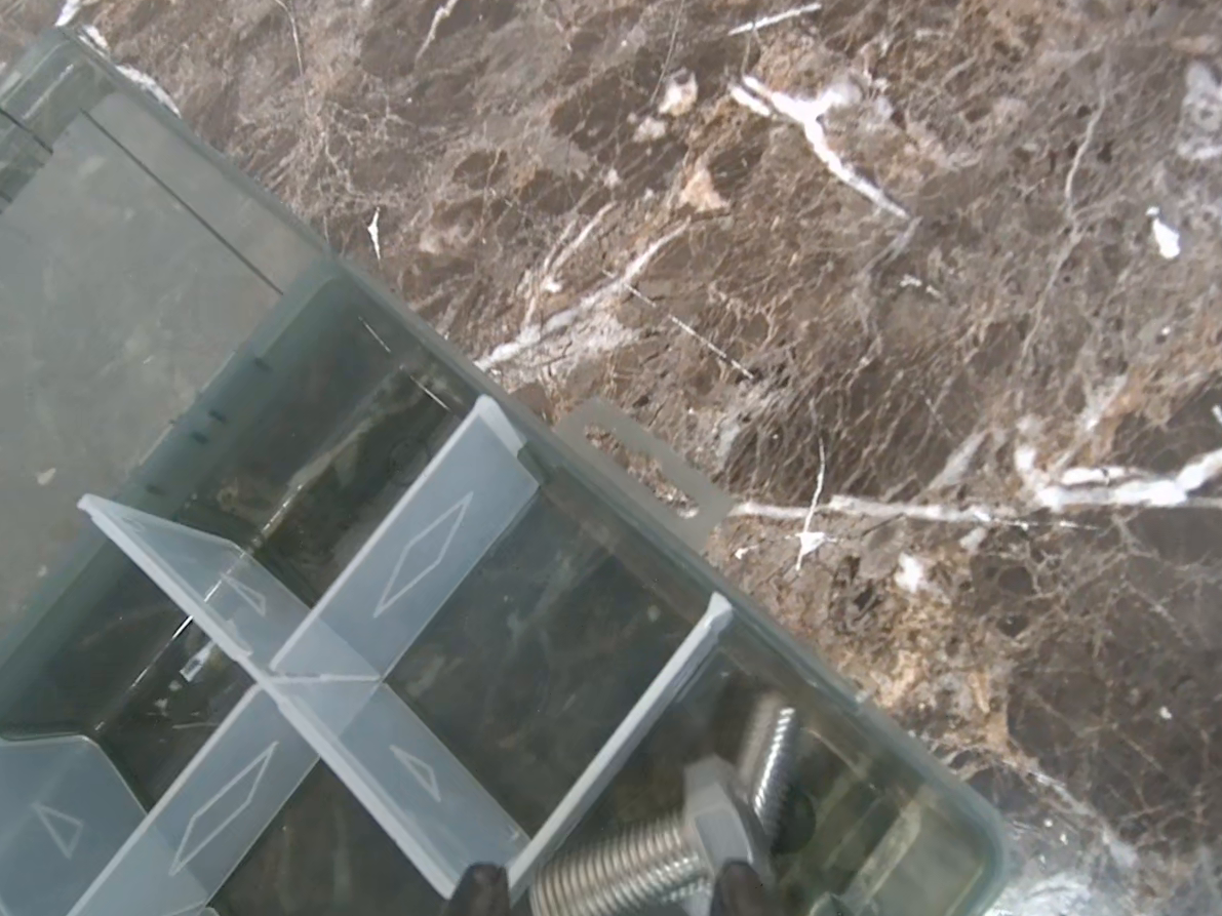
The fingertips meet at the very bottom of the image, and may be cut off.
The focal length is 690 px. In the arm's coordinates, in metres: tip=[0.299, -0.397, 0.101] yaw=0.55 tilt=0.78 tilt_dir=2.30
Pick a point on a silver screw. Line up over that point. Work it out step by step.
Silver screw: pixel (617, 874)
Where the gripper would land: (652, 843)
Error right in the image ≈ -0.009 m
Error up in the image ≈ -0.006 m
Image right, in the arm's axes = (cos(yaw), sin(yaw)) = (cos(0.55), sin(0.55)) = (0.853, 0.523)
Image up, in the arm's axes = (-sin(yaw), cos(yaw)) = (-0.523, 0.853)
Move = error right * image right + error up * image up = -0.009 * (0.853, 0.523) + (-0.006) * (-0.523, 0.853) = (-0.005, -0.010) m
Goal = tip + move = (0.299, -0.397) + (-0.005, -0.010) = (0.294, -0.407) m
Length of the move = sqrt((-0.005)^2 + (-0.010)^2) = 0.011 m
Lined up before the move (within 0.02 m)? 0.011 < 0.02, so yes
